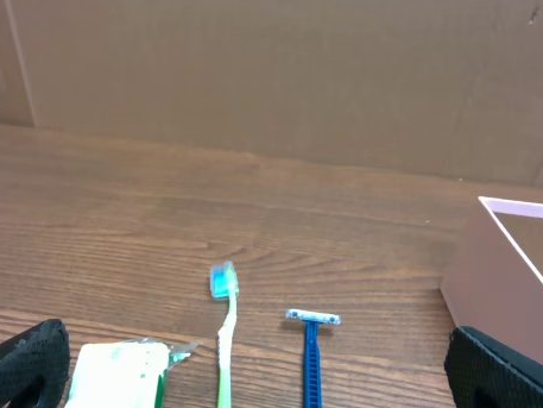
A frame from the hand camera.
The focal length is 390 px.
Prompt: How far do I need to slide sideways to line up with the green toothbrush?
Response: Something like 3.2 cm to the left.

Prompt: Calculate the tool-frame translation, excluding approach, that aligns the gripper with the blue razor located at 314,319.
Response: Move the gripper 4.3 cm to the right and 14.8 cm down.

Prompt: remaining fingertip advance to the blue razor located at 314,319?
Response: It's 16.8 cm.

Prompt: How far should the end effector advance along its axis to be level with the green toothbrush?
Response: 20.4 cm forward.

